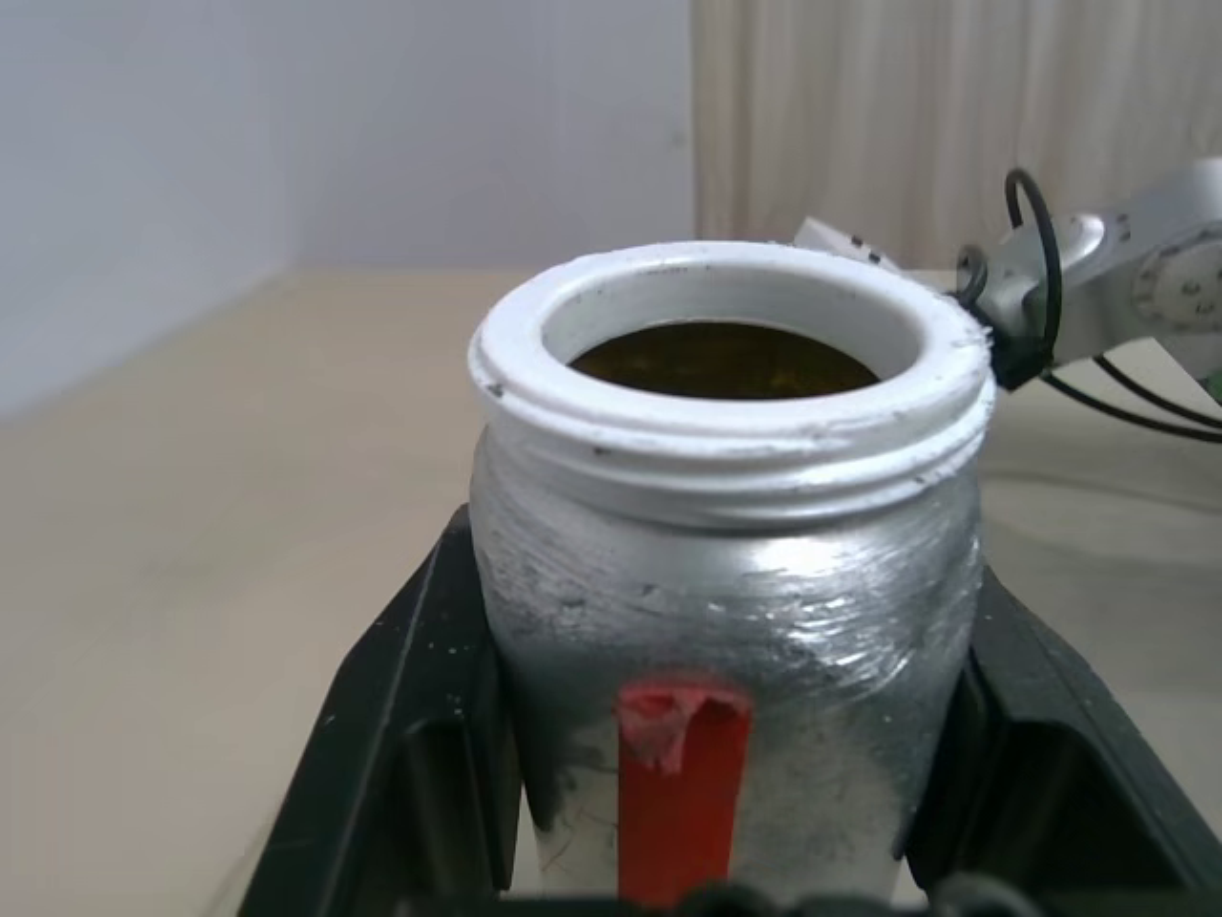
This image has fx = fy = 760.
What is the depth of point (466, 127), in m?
0.86
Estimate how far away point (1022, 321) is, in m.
0.32
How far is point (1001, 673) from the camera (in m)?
0.06
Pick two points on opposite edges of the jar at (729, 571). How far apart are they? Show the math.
Actual span ≈ 4.1 cm
Edges: (480, 571), (980, 571)
Span in pixels = 980 - 480 = 500 px
